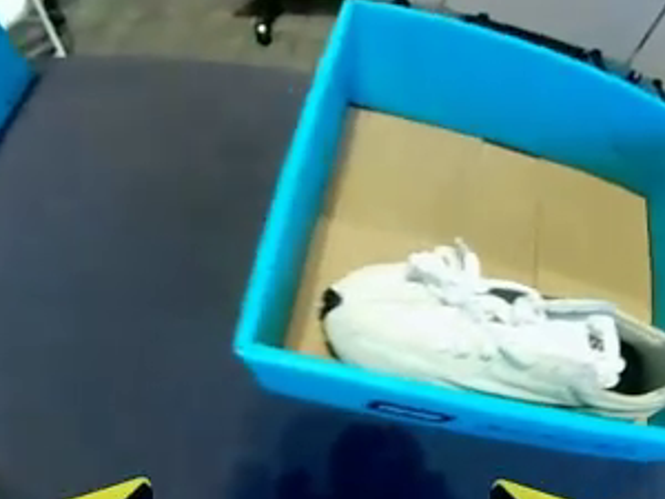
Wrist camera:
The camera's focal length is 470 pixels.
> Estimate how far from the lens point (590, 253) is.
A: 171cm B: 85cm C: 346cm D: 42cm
D
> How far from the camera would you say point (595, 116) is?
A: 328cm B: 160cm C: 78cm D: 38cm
D
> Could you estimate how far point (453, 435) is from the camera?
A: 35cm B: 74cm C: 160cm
A
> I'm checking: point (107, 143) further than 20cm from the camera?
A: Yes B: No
A
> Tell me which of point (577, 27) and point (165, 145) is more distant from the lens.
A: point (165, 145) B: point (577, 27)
B
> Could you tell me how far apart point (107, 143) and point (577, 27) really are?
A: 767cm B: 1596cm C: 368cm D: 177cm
D
